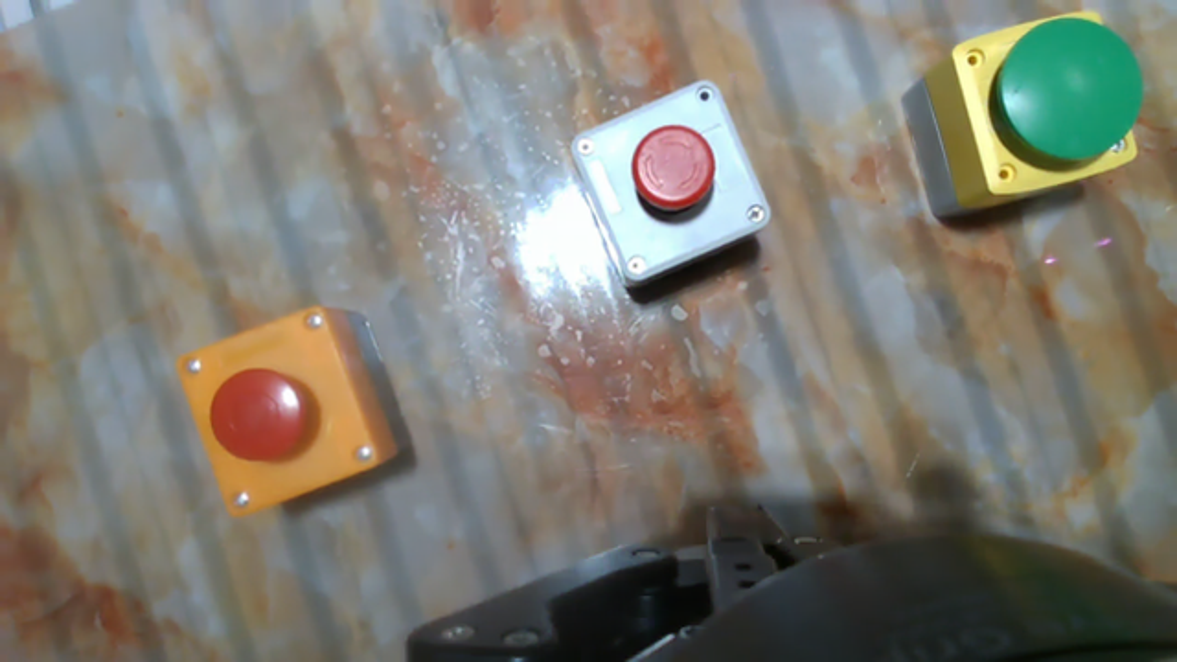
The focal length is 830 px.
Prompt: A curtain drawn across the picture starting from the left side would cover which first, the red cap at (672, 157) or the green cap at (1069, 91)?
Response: The red cap.

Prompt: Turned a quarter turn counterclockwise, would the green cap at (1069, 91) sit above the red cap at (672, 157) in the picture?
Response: Yes.

